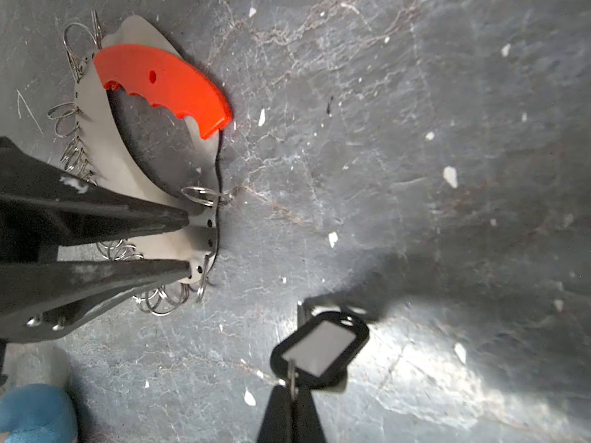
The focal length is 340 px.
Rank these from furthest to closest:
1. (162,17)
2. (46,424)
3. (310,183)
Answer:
(46,424), (162,17), (310,183)

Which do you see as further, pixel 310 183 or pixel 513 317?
pixel 310 183

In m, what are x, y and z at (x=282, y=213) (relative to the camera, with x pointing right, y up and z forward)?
(-0.006, 0.004, 0.154)

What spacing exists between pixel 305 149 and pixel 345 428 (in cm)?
11.4

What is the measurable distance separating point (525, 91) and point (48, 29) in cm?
33.2

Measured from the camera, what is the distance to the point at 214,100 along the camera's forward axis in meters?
0.163

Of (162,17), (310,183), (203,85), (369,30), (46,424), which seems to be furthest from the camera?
(46,424)

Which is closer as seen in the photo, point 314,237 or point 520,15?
point 520,15

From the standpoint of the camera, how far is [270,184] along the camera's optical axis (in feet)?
0.514

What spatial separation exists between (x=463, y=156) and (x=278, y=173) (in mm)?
76

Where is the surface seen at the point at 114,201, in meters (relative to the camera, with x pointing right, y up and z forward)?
(-0.080, 0.009, 0.150)

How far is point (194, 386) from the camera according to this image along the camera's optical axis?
20.5 centimetres

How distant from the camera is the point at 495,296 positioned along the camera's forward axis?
110 mm

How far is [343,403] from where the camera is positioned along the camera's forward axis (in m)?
0.147

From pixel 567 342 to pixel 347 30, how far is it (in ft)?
0.398

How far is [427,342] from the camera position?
4.88 inches

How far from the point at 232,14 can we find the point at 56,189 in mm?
108

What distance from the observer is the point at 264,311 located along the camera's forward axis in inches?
6.59

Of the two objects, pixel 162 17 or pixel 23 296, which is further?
pixel 162 17

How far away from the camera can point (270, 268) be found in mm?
162

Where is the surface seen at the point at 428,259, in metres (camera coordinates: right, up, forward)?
(0.047, -0.013, 0.121)

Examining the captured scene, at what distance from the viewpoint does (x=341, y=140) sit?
13.4 cm

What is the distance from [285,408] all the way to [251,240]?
0.094m
